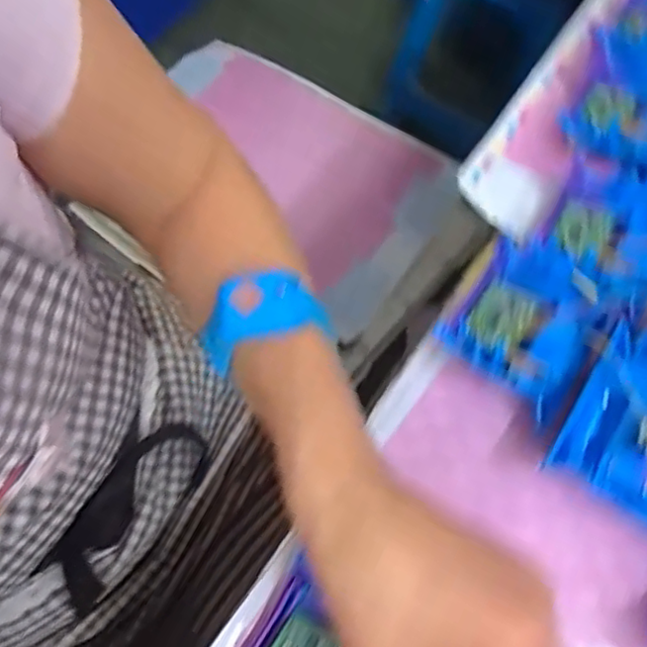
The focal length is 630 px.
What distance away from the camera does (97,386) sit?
0.38 meters

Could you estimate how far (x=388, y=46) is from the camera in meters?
1.27

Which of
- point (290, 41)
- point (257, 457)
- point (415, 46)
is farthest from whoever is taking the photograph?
point (290, 41)

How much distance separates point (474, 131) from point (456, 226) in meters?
0.42

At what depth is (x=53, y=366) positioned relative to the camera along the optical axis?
25.3 centimetres

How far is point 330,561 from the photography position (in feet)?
0.74

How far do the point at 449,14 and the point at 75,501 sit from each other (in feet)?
3.49

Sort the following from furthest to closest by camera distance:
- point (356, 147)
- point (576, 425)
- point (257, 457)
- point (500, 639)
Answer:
point (356, 147)
point (257, 457)
point (576, 425)
point (500, 639)

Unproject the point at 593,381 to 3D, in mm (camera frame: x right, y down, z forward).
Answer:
(141, 30, 330)

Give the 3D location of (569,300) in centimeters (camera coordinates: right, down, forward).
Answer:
(13.7, -1.3, 35.2)

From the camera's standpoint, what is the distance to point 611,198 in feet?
1.29

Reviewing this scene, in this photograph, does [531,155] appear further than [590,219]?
Yes

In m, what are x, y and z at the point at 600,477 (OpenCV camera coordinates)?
(0.142, 0.079, 0.324)

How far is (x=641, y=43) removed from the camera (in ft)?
1.45

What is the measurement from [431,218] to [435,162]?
0.09 metres

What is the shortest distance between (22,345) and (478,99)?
1.13 m

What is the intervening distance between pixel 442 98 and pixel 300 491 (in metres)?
1.15

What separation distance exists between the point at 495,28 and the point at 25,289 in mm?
1057

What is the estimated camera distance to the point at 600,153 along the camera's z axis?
0.42m

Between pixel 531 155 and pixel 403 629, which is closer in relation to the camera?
pixel 403 629

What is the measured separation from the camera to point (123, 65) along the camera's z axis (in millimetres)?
280

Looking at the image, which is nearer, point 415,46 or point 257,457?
point 257,457

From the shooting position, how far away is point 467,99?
1210 mm
